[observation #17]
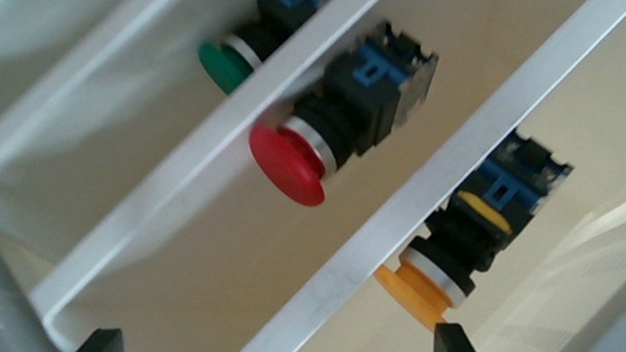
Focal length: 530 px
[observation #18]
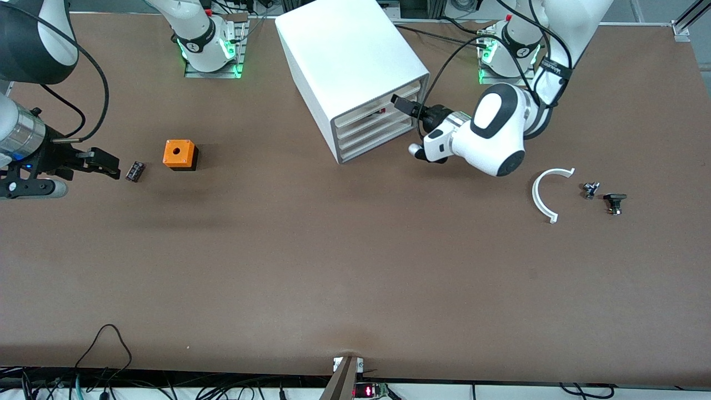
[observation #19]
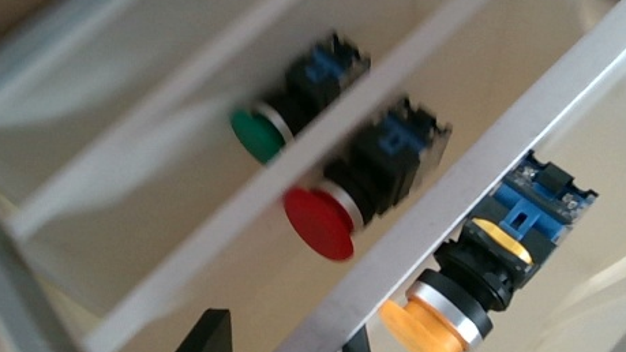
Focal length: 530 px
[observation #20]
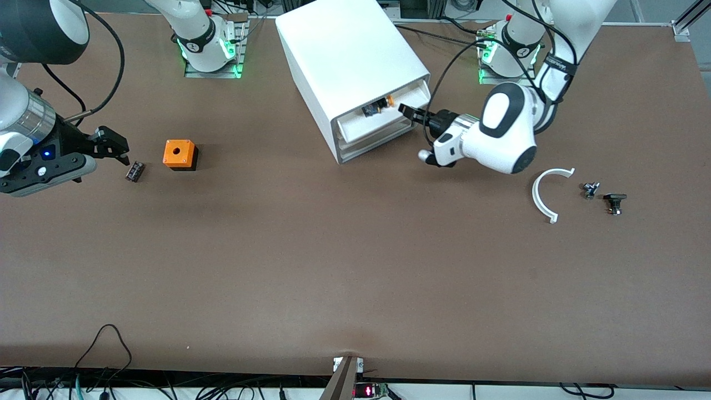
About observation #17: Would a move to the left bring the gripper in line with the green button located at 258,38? yes
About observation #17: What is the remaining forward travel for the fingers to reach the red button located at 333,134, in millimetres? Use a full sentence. The fingertips would draw even with the red button located at 333,134 after a forward move of 43 mm.
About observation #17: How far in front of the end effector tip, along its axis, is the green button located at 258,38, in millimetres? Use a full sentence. The along-axis distance from the fingertips to the green button located at 258,38 works out to 96 mm.
